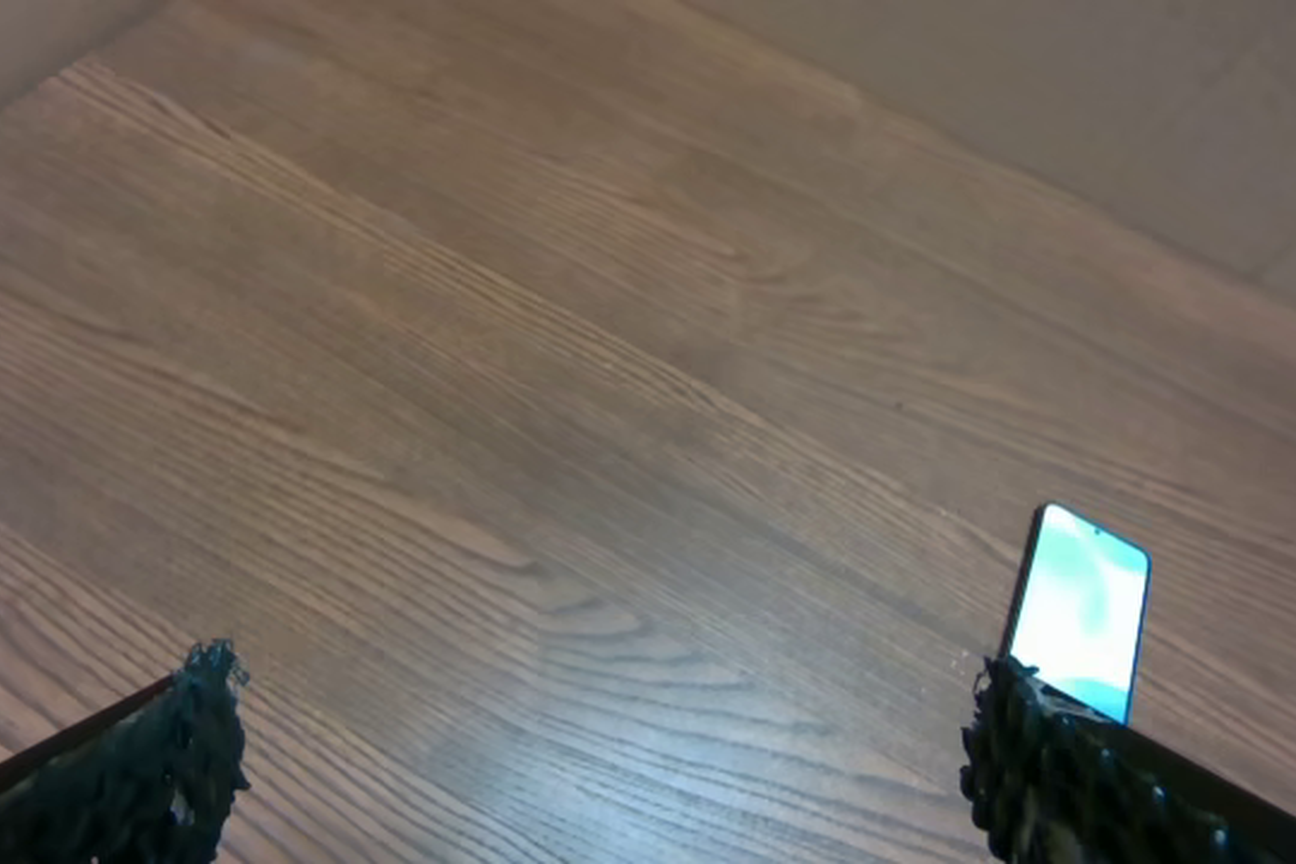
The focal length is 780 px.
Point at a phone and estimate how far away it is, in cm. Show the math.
Location: (1081, 596)
Opposite edges: (1015, 595), (1141, 626)
Apparent span = √((1141 - 1015)² + (626 - 595)²) = 130 px
True span ≈ 8.1 cm
Distance from the camera = focal length × true span / apparent span = 780 × 8.1 / 130 = 48.6 cm
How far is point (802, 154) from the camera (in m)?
0.642
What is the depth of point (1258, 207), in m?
0.628
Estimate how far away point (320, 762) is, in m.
0.364
